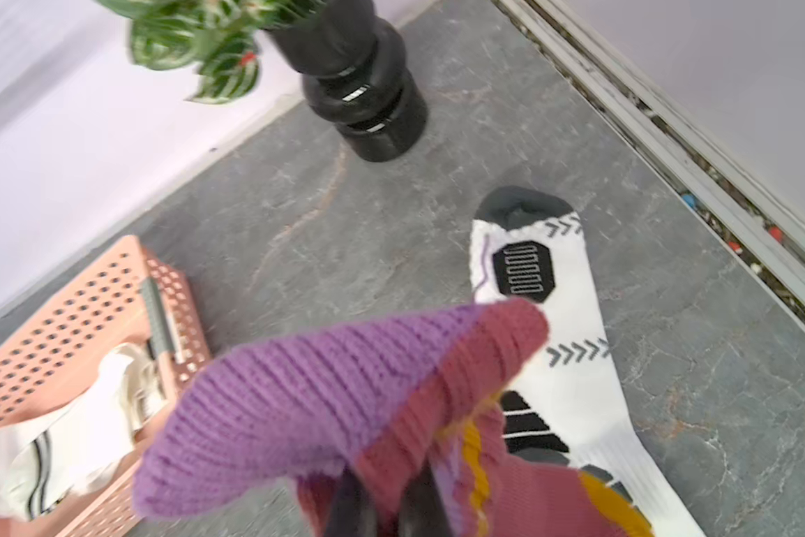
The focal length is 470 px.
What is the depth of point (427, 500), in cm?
7.5
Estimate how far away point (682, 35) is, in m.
0.348
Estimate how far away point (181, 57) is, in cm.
31.8
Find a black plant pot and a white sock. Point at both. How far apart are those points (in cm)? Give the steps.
Black plant pot: pixel (345, 49), depth ≈ 36.9 cm
White sock: pixel (57, 454), depth ≈ 46.4 cm
Gap across the image ≈ 45.1 cm
Depth gap = 46.4 - 36.9 = 9.5 cm
Total distance = sqrt(gap across the image^2 + depth gap^2) = sqrt(45.1^2 + 9.5^2) = 46.1 cm
